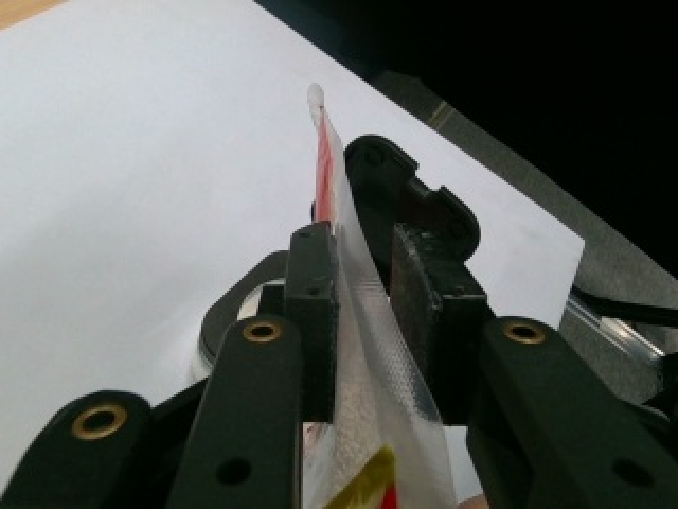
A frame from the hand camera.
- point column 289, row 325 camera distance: 3.1 inches
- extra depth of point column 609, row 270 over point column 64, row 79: 45.6 inches
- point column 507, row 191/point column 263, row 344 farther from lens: point column 507, row 191
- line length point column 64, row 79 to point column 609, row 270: 62.6 inches
